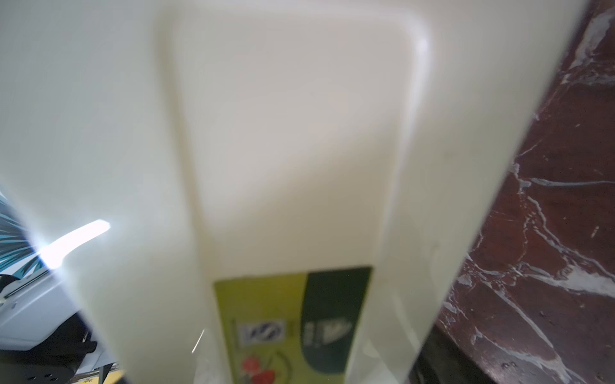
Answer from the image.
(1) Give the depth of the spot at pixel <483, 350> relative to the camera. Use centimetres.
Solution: 19.7 centimetres
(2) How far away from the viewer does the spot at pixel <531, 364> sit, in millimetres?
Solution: 172 millimetres
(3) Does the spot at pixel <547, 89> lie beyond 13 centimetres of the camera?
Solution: yes
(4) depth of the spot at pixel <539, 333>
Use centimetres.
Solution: 16.9 centimetres
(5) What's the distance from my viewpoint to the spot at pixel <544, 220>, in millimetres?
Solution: 171 millimetres
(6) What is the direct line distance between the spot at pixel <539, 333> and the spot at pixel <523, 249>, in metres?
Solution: 0.060 metres
